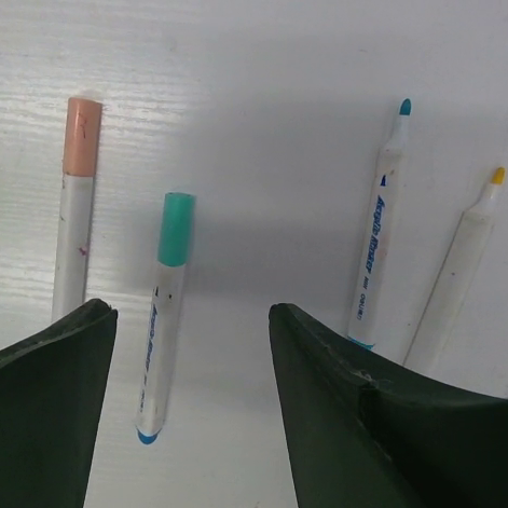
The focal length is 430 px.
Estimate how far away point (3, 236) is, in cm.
18.8
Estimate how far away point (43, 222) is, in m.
0.19
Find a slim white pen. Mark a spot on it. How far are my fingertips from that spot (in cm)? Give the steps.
Where the fingertips would meet: pixel (190, 308), depth ≈ 14.9 cm
Slim white pen: pixel (390, 156), depth ≈ 17.6 cm
Ahead = object depth − fingertip depth = 17.6 − 14.9 = 2.7 cm
Right of the fingertips ≈ 8.3 cm
Down from the fingertips ≈ -6.0 cm
Distance = √(ahead² + right² + down²) = √(2.7² + 8.3² + (-6.0)²) = 10.6 cm
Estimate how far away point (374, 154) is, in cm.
17.9
